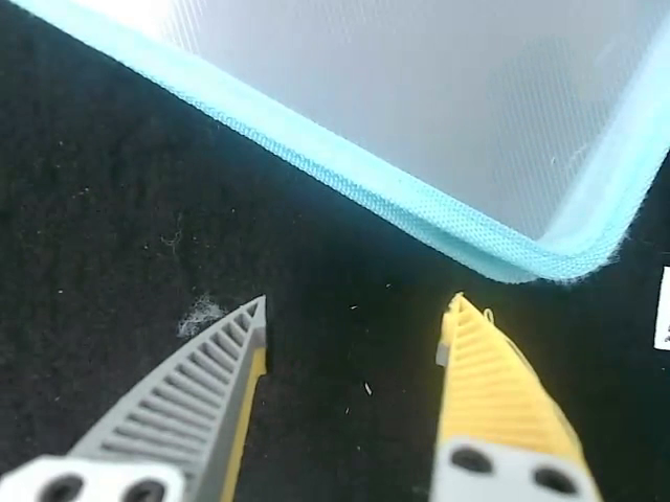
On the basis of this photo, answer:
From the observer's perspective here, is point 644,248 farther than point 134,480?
Yes

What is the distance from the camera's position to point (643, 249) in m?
0.17

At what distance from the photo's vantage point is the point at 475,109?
166 mm

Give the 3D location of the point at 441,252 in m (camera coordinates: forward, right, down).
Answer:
(0.165, 0.041, 0.003)

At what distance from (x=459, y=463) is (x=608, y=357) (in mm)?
115

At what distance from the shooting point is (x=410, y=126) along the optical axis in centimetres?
16.5

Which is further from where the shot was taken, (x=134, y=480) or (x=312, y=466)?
(x=312, y=466)

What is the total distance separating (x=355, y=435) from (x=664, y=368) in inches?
4.40

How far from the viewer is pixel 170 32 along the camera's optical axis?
163 mm

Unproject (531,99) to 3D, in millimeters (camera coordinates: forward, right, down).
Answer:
(167, 73, -51)

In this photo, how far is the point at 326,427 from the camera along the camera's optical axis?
162mm

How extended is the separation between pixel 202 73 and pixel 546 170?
11.9 cm

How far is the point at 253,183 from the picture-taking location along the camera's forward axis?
0.16m

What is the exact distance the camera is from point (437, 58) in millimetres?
166

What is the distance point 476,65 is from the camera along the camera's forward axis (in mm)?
167

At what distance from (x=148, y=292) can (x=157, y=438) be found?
0.08 metres

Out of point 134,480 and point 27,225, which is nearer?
point 134,480

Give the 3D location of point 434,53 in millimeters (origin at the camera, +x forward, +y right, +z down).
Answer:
(166, 39, -66)

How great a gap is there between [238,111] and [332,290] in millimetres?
66

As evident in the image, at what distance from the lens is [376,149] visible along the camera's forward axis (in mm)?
165

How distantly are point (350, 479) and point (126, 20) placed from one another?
0.17m
